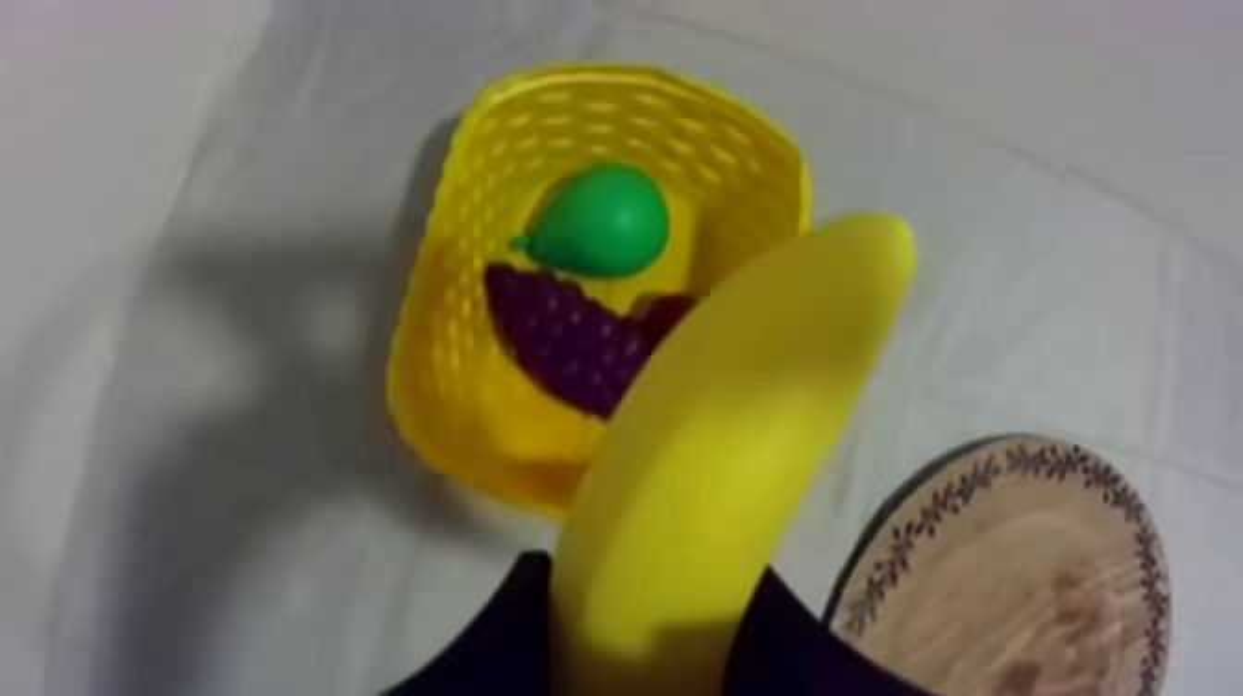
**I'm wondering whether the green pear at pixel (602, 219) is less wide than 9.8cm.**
Yes

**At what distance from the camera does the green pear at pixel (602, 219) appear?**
41.4cm

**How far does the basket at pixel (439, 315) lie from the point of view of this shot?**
37.1cm

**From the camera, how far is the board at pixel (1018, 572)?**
43.6cm

